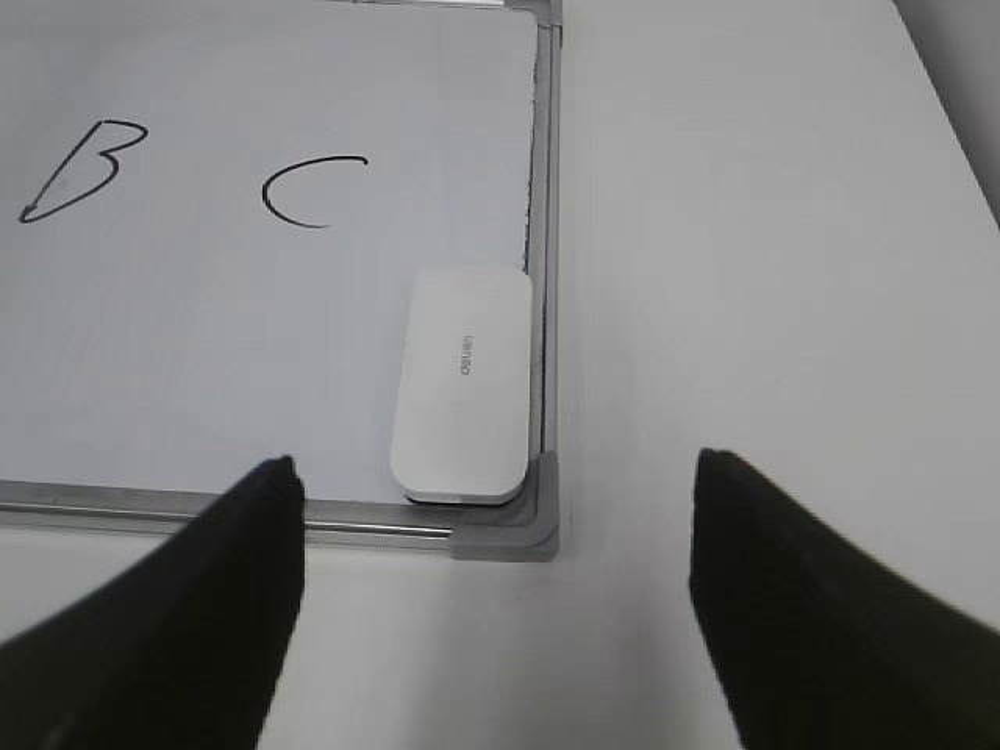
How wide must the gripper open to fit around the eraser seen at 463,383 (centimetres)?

About 6.1 centimetres, judging by the image.

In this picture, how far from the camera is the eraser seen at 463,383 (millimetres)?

The eraser seen at 463,383 sits about 354 millimetres away.

